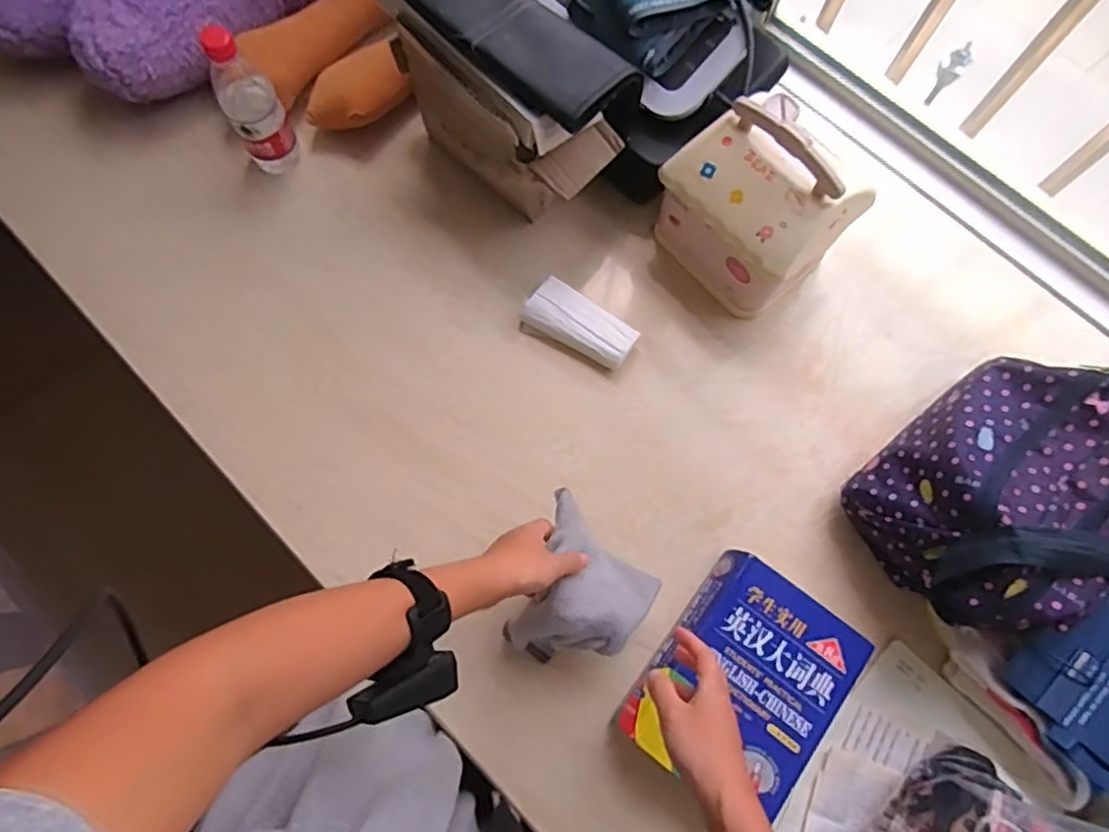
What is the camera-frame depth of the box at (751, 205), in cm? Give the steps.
Edges: (656, 241), (799, 110)
True span parallel to the image plane ≈ 21.4 cm
Span in pixels = √((799 - 656)² + (241 - 110)²) = 194 px
Focal length ≈ 660 px
Depth = focal length · true span / span in pixels = 660 · 21.4 / 194 = 72.8 cm
